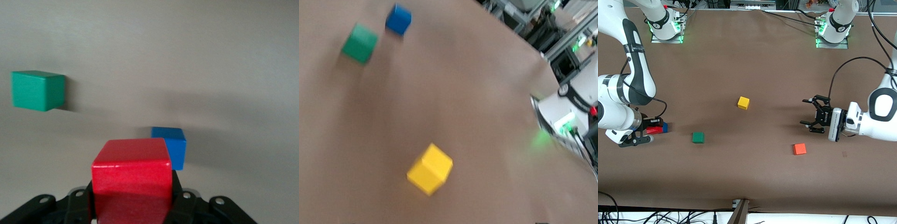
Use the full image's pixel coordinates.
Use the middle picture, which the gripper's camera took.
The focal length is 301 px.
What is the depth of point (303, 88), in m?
0.48
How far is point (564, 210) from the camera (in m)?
0.75
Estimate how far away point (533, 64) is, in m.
1.48
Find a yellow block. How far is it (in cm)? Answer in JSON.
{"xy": [430, 169], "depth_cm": 48.1}
